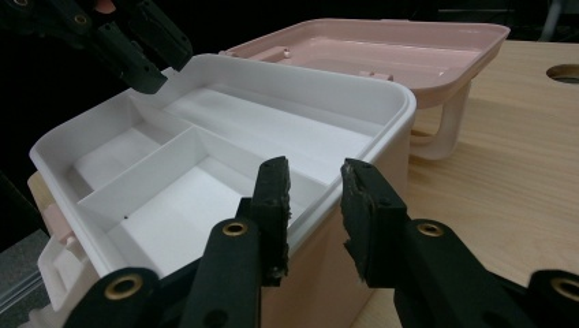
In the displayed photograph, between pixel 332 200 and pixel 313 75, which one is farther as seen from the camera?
pixel 313 75

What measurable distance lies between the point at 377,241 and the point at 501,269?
0.613 ft

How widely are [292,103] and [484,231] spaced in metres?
0.175

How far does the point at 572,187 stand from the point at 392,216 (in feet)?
0.857

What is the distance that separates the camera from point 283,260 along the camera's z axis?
0.074 meters

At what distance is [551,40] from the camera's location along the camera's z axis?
4.285ft

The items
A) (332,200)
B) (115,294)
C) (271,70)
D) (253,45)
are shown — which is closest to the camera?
(115,294)

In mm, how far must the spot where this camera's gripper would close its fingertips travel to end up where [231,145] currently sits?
87

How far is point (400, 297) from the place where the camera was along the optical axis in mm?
73

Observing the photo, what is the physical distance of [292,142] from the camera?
0.198 m

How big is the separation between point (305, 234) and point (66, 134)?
231 mm

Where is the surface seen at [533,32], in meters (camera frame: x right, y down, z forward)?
(1.320, -0.711, 1.594)

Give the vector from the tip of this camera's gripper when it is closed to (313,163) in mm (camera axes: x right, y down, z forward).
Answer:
(6, -7, 67)

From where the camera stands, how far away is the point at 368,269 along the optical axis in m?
0.075

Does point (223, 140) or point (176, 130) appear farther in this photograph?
point (176, 130)

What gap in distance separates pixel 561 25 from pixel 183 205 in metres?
2.014

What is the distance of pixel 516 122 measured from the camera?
30.4 centimetres

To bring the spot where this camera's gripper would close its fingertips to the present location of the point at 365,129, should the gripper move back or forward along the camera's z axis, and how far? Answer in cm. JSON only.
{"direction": "forward", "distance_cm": 7.5}

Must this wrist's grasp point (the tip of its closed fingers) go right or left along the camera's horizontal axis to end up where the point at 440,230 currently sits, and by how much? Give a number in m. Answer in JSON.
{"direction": "right", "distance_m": 0.025}

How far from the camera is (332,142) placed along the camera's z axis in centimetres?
19.0

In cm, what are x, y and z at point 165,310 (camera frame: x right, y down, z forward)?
(-2.5, 3.0, 5.9)

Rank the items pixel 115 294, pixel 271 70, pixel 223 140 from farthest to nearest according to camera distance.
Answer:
pixel 271 70
pixel 223 140
pixel 115 294

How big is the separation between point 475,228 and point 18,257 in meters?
1.646

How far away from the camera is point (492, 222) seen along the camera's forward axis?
9.00 inches

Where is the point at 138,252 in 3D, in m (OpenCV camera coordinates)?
(-0.084, 0.049, 0.164)

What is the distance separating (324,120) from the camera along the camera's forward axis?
0.678 feet

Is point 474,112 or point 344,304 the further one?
point 474,112
